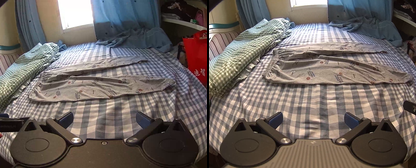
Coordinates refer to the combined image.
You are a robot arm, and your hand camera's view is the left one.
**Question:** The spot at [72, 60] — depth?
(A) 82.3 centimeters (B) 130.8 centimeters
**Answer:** (A) 82.3 centimeters

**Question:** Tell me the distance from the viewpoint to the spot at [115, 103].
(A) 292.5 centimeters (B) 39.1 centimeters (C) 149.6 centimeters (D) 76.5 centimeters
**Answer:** (B) 39.1 centimeters

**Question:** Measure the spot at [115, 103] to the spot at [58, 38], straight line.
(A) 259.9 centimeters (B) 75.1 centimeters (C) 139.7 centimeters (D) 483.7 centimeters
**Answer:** (C) 139.7 centimeters

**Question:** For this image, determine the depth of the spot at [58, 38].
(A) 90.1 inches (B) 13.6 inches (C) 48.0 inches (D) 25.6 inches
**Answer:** (C) 48.0 inches

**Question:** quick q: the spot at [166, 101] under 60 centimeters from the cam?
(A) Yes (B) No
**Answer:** (A) Yes

